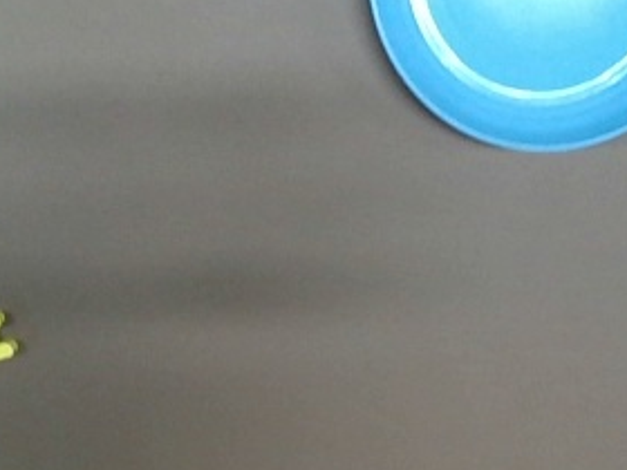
> what's the real distance the point at [354, 137] to the point at [41, 108]
about 18.4 cm
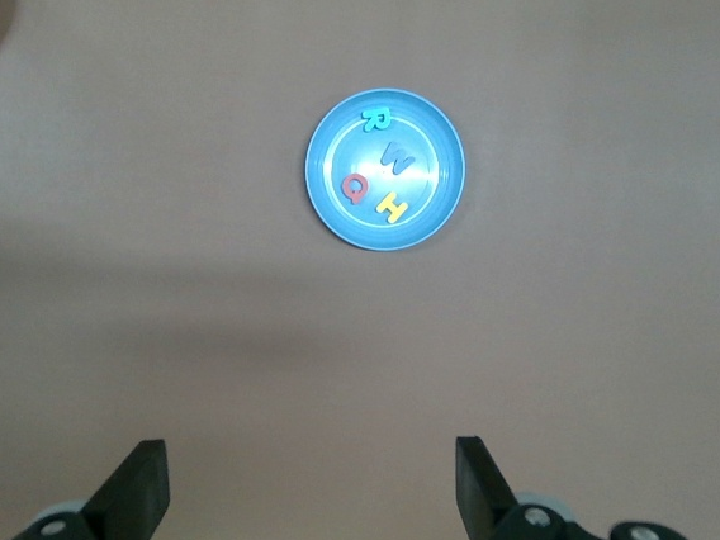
> what's the real distance the point at [365, 344] to the point at [393, 370]
about 5.3 cm
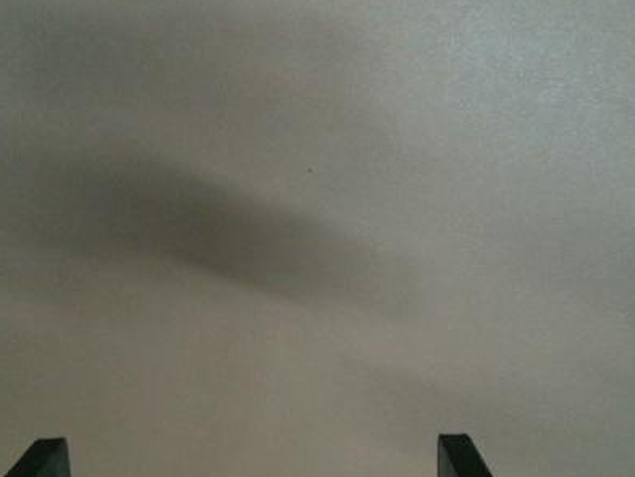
> what's the real distance the point at [576, 379] to the point at [126, 88]
about 23.1 cm
